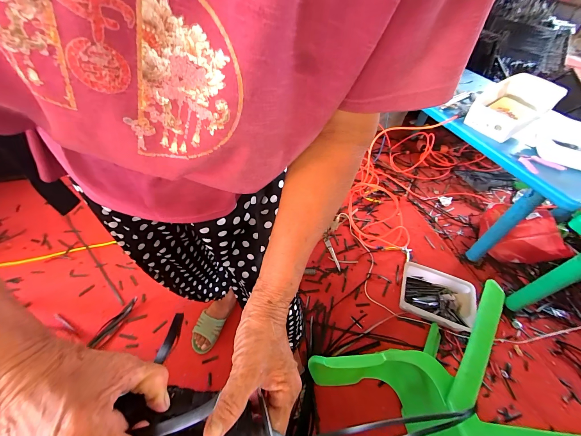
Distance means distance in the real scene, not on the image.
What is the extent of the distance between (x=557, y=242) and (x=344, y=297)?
85.8cm

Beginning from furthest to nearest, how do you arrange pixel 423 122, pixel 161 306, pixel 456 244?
pixel 423 122 → pixel 456 244 → pixel 161 306

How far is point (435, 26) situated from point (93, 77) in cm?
21.5

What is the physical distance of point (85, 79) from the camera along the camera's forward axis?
136 millimetres

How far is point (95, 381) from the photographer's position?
0.181m

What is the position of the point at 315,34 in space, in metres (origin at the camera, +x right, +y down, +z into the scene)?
(0.015, -0.111, 0.157)

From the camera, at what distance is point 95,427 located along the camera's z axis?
160mm

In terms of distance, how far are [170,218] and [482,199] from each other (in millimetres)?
1740

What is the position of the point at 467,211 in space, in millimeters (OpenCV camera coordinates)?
(1001, -36, 1462)

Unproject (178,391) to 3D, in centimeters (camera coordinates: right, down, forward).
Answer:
(-9.8, 15.1, 22.6)

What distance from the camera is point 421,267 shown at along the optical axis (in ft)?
3.730

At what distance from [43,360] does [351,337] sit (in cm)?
93.7

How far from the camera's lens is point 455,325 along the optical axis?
94.3 cm

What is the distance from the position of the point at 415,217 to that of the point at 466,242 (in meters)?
0.271

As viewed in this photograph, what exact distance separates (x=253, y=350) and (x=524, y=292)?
127.5 cm

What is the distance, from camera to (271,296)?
9.87 inches

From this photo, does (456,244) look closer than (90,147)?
No

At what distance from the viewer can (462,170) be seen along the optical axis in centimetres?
181.7

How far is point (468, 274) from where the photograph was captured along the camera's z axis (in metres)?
1.148

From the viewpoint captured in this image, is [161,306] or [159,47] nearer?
[159,47]

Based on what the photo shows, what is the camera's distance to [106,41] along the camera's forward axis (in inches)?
4.94

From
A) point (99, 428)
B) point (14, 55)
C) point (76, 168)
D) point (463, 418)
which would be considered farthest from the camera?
point (463, 418)

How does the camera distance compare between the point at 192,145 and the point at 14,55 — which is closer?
the point at 14,55
